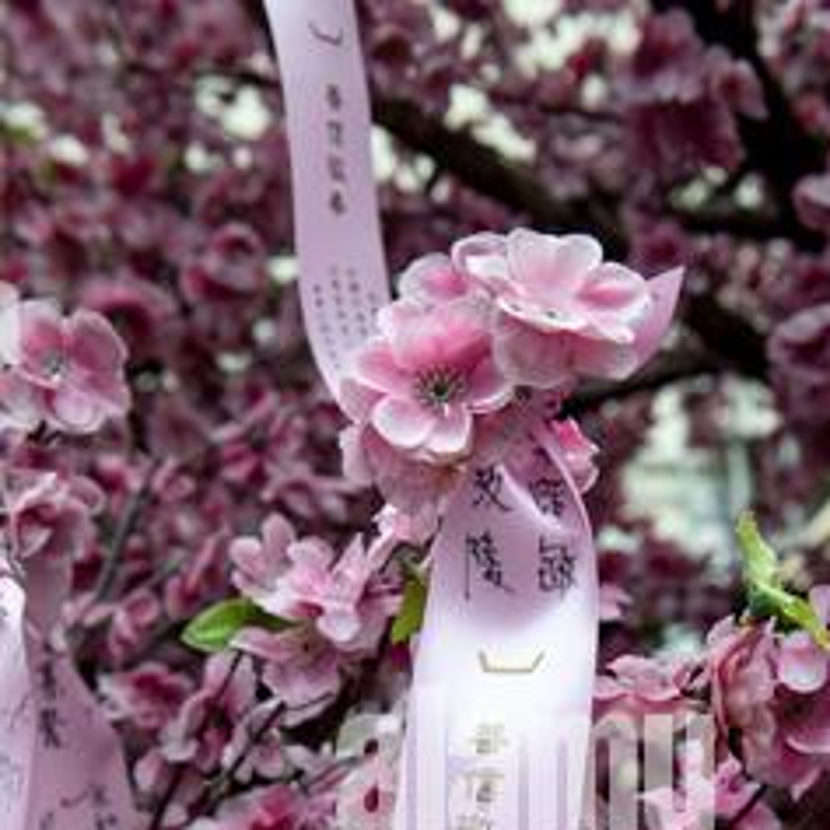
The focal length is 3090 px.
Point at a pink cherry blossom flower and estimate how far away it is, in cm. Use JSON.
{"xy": [814, 698], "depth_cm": 83.6}
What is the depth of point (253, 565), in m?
0.91
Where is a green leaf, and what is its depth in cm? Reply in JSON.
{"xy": [772, 586], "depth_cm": 80.8}
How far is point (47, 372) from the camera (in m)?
0.92
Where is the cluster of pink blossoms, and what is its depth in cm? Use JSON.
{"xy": [485, 355], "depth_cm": 78.7}
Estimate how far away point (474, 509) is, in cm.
80.3
